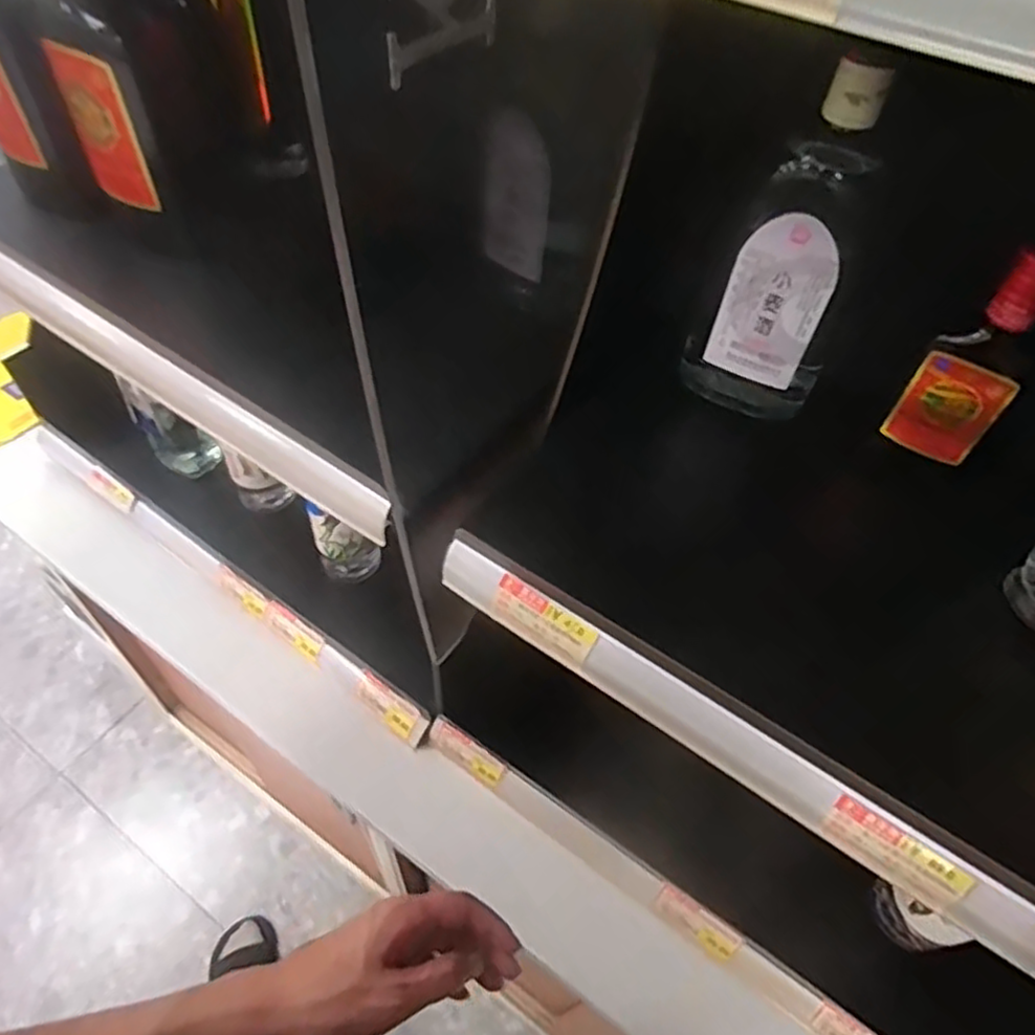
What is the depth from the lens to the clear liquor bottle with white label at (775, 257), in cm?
45.7
